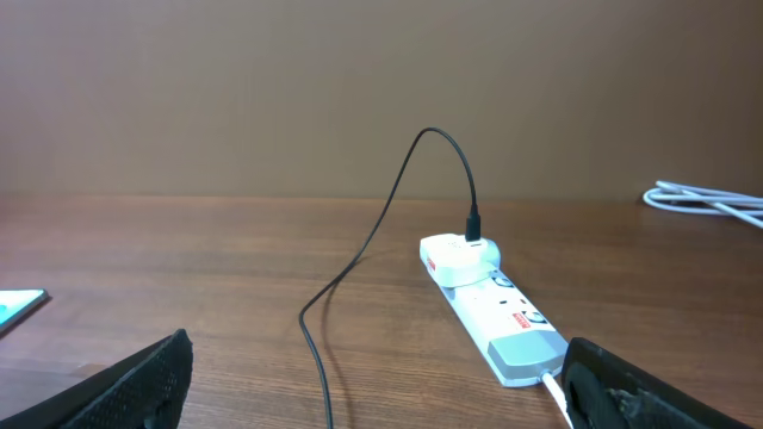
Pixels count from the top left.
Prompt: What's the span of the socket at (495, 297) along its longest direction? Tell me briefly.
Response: Probably 15.2 cm.

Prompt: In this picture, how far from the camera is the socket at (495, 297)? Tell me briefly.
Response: 35.5 cm, roughly.

